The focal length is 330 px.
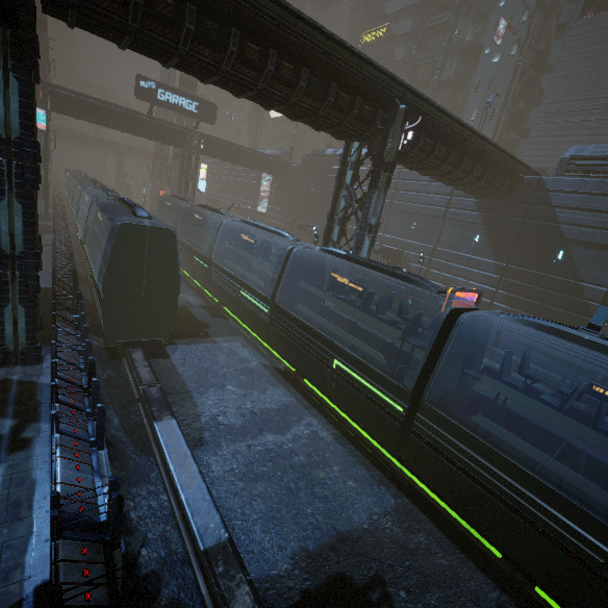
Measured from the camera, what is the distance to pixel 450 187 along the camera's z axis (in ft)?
89.0

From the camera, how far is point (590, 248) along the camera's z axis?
785 inches

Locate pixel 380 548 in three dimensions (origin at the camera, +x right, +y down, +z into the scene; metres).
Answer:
(1.93, 6.16, 8.22)

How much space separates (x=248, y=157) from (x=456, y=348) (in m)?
40.4

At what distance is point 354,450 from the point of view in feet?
38.1

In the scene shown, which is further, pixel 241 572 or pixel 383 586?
pixel 383 586

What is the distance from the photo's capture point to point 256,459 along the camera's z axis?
404 inches

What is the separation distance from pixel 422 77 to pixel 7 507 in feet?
180

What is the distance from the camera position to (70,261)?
19.8 meters

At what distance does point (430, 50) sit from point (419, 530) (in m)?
53.4

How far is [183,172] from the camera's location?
3984 centimetres

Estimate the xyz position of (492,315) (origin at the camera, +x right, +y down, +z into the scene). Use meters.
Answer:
(5.56, 0.36, 9.66)

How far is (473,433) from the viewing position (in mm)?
8034

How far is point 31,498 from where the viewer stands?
662 centimetres

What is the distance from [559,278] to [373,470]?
18743 mm

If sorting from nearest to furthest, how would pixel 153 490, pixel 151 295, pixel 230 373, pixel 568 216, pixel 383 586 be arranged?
pixel 383 586, pixel 153 490, pixel 151 295, pixel 230 373, pixel 568 216

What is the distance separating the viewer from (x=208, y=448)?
10337mm

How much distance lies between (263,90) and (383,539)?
1474cm

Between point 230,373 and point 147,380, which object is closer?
point 147,380

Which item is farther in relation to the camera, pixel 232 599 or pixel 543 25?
pixel 543 25

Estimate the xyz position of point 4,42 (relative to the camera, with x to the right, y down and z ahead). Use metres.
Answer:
(-8.64, -7.55, 9.99)

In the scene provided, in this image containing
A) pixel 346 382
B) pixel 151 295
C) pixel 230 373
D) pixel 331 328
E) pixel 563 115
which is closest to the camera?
pixel 346 382

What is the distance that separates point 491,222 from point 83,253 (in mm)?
27502
